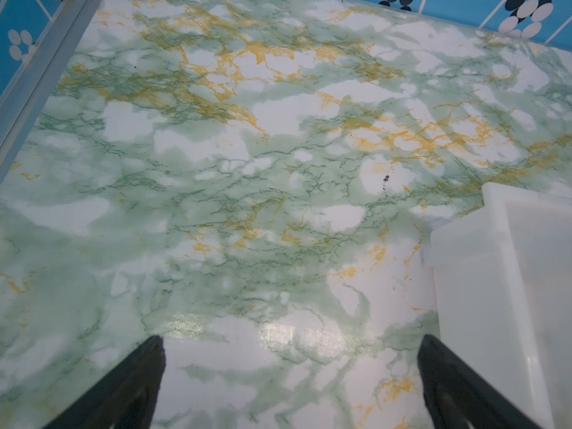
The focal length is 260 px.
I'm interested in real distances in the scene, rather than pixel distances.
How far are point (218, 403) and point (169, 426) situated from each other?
0.101 feet

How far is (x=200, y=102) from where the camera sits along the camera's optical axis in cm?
25.3

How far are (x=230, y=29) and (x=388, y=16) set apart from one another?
0.711ft

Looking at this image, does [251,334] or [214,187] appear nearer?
[251,334]

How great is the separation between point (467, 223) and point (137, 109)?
29.6cm

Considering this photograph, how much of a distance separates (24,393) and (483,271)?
0.979 ft

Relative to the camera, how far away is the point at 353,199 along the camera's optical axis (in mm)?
243

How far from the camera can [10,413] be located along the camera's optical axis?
0.165 metres

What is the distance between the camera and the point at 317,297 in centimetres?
21.0

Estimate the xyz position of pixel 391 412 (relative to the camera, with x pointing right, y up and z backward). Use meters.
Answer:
(0.075, -0.131, -0.192)

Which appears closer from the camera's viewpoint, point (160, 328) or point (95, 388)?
point (95, 388)

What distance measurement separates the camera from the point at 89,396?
2.71 inches

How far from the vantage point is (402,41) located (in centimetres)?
32.7

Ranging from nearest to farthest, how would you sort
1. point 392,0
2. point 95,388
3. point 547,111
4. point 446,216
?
point 95,388, point 446,216, point 547,111, point 392,0

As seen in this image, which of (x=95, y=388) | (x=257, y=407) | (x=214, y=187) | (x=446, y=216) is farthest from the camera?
(x=446, y=216)

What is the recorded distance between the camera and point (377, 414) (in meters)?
0.190

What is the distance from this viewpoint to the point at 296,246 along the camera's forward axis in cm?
22.1

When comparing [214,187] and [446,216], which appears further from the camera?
[446,216]

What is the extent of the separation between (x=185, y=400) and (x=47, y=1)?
0.407 meters

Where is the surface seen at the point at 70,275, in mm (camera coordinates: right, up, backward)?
(-156, -41, -192)

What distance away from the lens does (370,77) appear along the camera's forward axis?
297 mm

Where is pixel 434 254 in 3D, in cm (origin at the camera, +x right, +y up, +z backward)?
(12.4, -3.1, -21.9)

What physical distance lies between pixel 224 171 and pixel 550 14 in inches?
21.27
